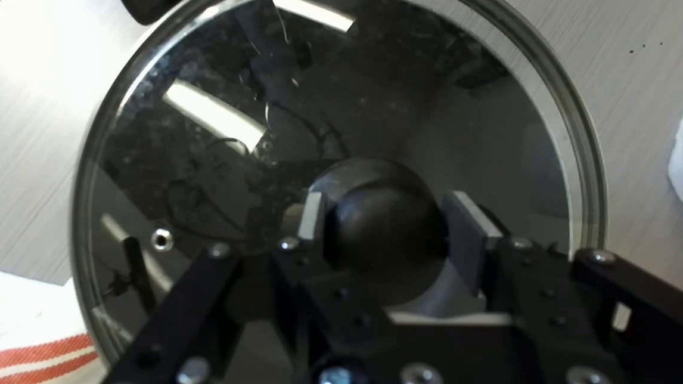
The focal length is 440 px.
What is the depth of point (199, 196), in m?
0.196
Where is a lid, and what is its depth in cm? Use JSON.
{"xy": [334, 61], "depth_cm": 20.1}
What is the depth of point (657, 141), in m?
0.355
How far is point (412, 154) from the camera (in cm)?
20.5
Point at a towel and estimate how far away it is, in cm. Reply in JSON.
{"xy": [3, 331], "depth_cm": 26.1}
